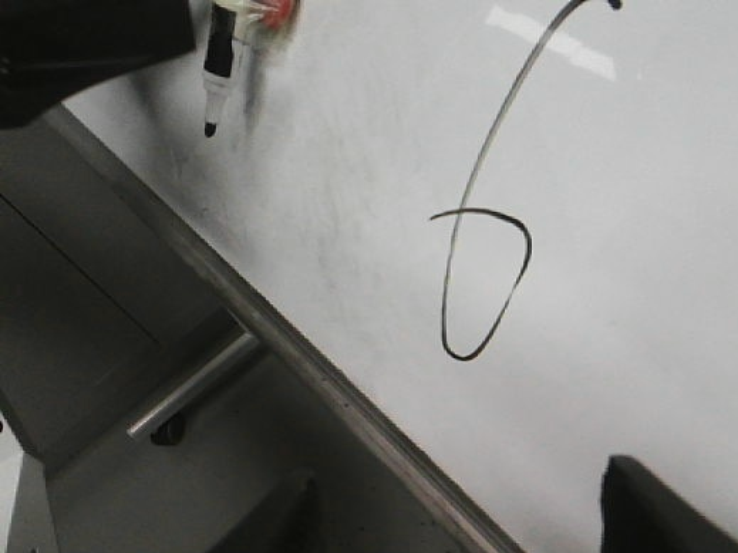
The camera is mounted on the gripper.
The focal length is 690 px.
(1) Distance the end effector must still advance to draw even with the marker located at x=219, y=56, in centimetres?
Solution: Roughly 23.6 centimetres.
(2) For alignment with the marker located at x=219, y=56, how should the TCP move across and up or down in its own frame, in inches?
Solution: You'd move 4.1 inches to the left and 2.9 inches up.
